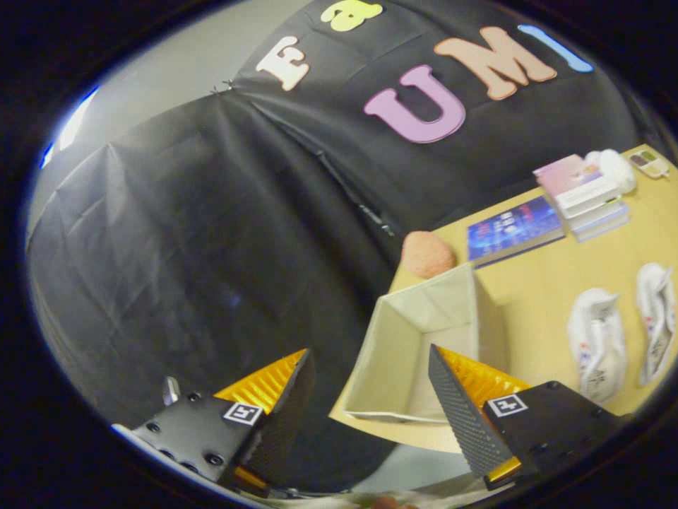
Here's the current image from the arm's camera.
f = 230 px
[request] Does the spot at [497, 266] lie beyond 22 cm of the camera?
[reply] Yes
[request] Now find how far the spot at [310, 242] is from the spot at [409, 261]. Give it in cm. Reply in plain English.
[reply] Best guess: 33.5 cm.
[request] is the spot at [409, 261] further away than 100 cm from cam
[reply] No
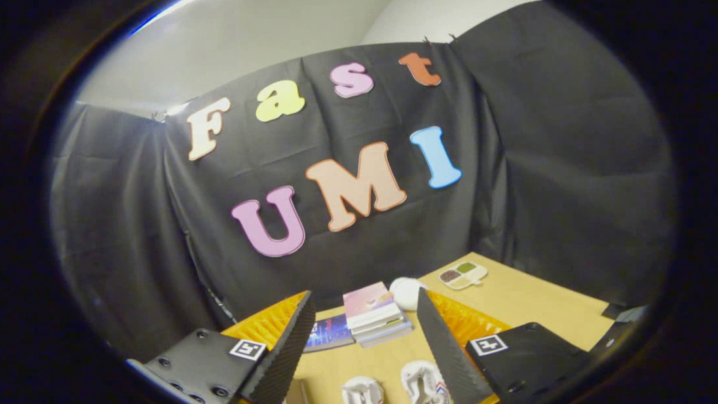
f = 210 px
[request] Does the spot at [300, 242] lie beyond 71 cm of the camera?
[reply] Yes
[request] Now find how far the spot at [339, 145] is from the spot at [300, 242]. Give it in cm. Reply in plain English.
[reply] Best guess: 51.0 cm.
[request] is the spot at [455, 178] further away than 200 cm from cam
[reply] No
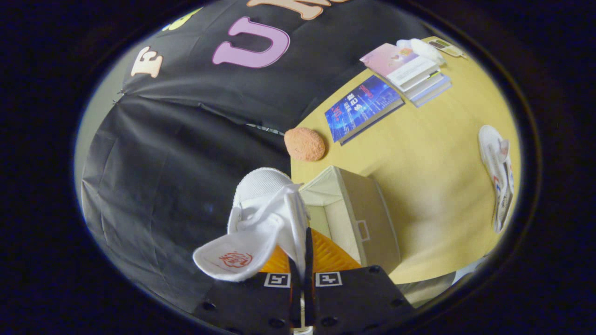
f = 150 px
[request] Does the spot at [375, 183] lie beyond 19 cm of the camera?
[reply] Yes
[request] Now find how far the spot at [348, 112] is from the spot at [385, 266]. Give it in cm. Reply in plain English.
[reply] Best guess: 49.3 cm.
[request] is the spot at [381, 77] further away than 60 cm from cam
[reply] No
